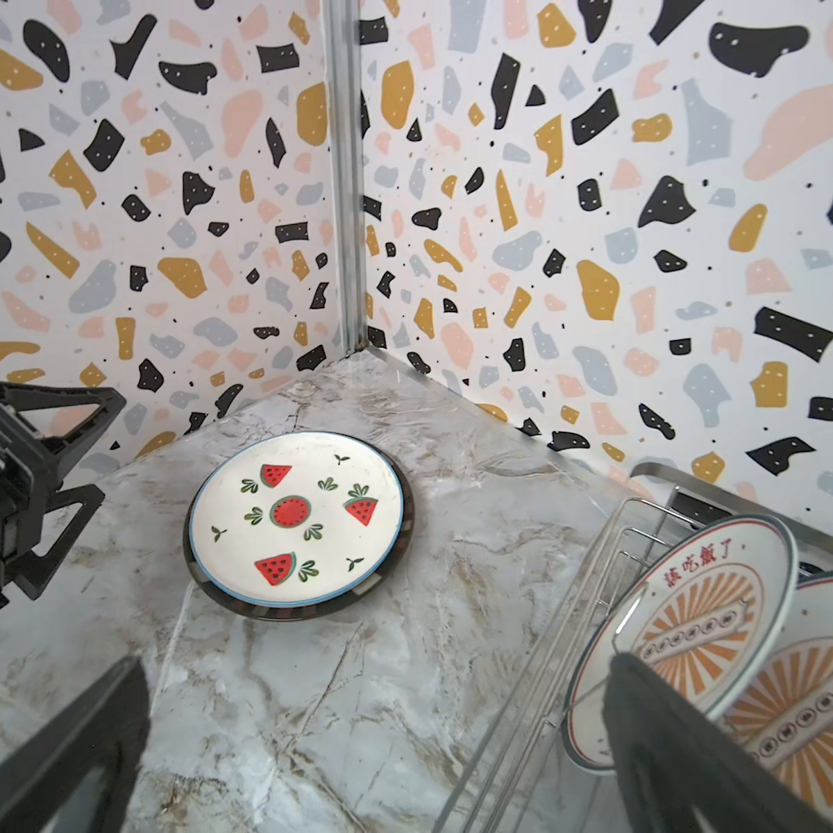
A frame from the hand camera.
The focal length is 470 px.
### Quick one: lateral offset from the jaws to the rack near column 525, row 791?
4.0 in to the right

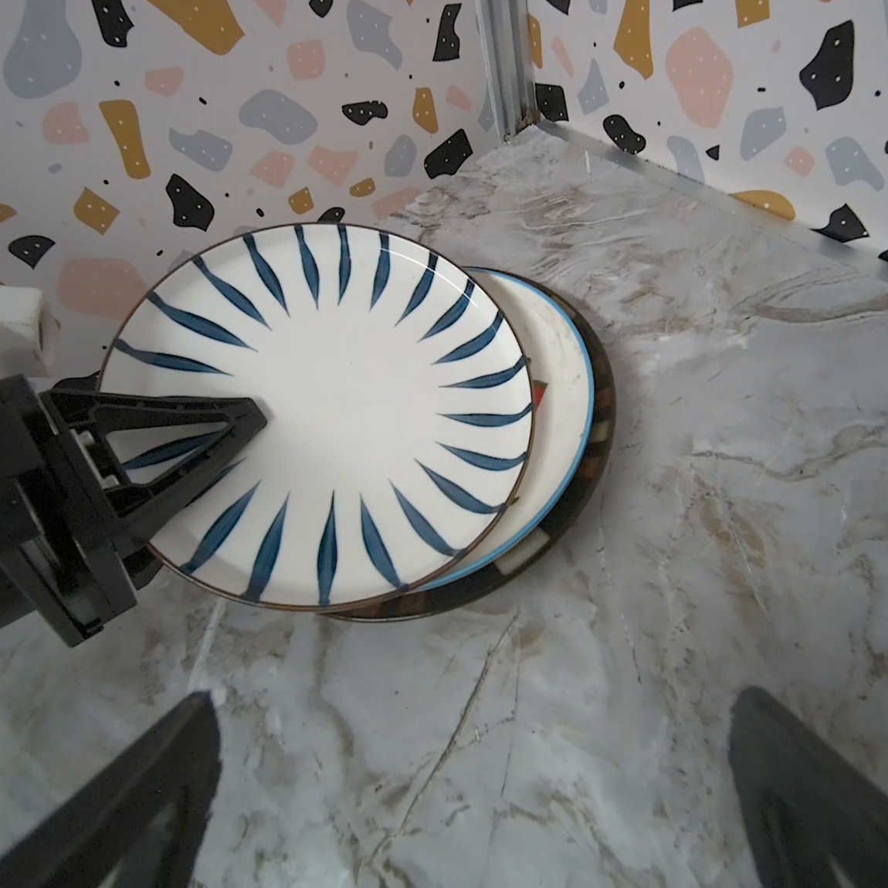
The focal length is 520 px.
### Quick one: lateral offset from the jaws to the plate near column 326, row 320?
3.1 in to the left

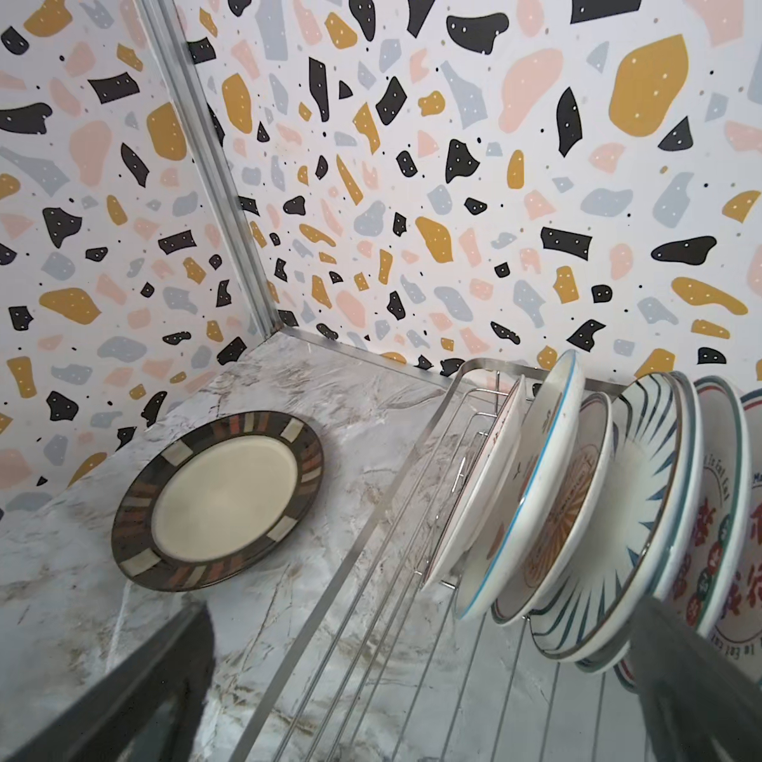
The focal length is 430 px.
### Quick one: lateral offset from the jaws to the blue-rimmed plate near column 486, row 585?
1.5 in to the right

